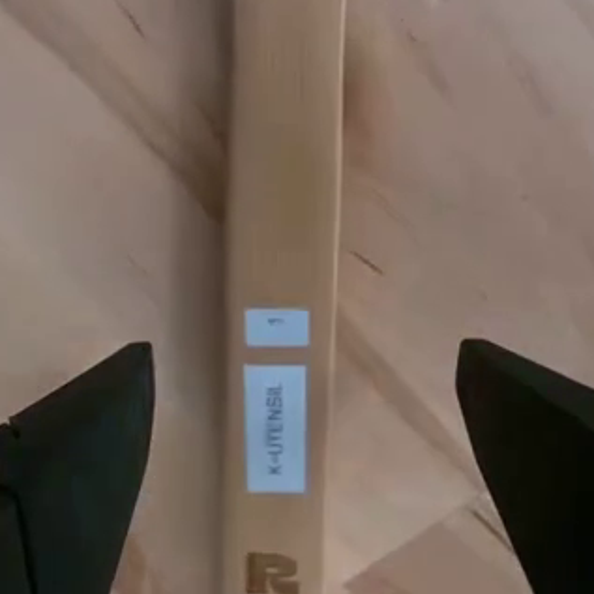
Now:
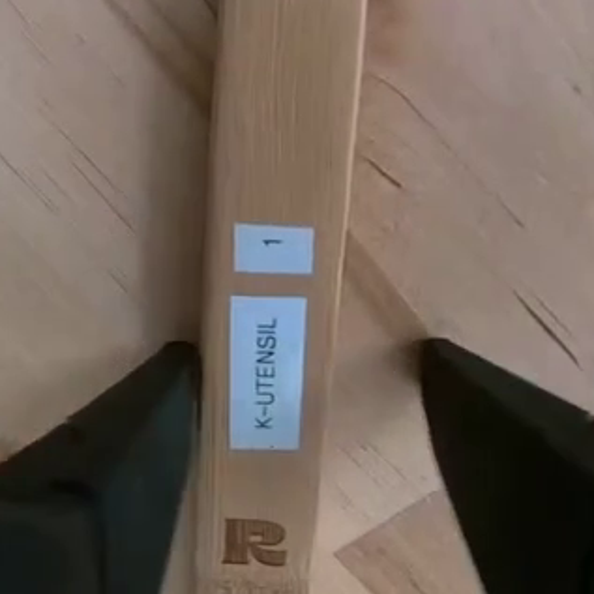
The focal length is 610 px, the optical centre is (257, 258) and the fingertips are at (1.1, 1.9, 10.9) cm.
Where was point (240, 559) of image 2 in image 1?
[260, 589]
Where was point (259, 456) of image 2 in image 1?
[272, 497]
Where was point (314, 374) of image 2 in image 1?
[315, 427]
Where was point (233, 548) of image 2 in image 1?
[253, 579]
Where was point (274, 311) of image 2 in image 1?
[280, 377]
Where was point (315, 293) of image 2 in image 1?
[313, 361]
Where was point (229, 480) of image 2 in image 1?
[248, 520]
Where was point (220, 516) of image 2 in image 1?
[242, 551]
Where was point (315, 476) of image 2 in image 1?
[320, 516]
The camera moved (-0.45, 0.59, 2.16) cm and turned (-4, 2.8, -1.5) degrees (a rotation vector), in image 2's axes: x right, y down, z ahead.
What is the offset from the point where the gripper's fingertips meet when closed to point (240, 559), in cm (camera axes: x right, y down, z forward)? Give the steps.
Match in image 1: (260, 589)
Lens distortion: small
With the camera's turn undone = (260, 589) rotated by (4, -2.8, 1.5) degrees = (223, 536)
Parallax in y = 536 - 559 = -23 px
Pixels from centre = 536 - 258 = 278 px
Depth = (focal length * move down - pixels from centre * move ahead) / parallax = (610 * 0.59 - 278 * 2.16) / (-23) = (359.9 - 600.48) / (-23) = -240.58 / (-23) = 10.5 cm
Right of the camera = (x - centre x) * depth / focal length = (240 - 257) * 10.5 / 610 = -0.3 cm
Down from the camera = (y - centre y) * depth / focal length = (559 - 258) * 10.5 / 610 = 5.2 cm
From the fingertips = (right, down, depth) - fingertips = (-0.3, 5.2, 10.5) - (1.1, 1.9, 10.9) = (-1.4, 3.3, -0.4) cm
Would closing now pinch that exact spot? no
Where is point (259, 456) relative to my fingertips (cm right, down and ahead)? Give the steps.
Match in image 1: (272, 497)
Lens distortion: small
With the camera's turn undone = (272, 497) rotated by (4, -2.8, 1.5) degrees = (237, 449)
Parallax in x = 237 - 259 = -22 px
Pixels from centre = 237 - 257 = -20 px
Depth = (focal length * move right - pixels from centre * move ahead) / parallax = (610 * (-0.45) - (-20) * 2.16) / (-22) = (-274.5 - (-43.2)) / (-22) = -231.3 / (-22) = 10.5 cm
Right of the camera = (x - centre x) * depth / focal length = (259 - 257) * 10.5 / 610 = 0.0 cm
Down from the camera = (y - centre y) * depth / focal length = (456 - 258) * 10.5 / 610 = 3.4 cm
From the fingertips = (right, down, depth) - fingertips = (0.0, 3.4, 10.5) - (1.1, 1.9, 10.9) = (-1.1, 1.5, -0.4) cm
Would closing now pinch that exact spot? maybe
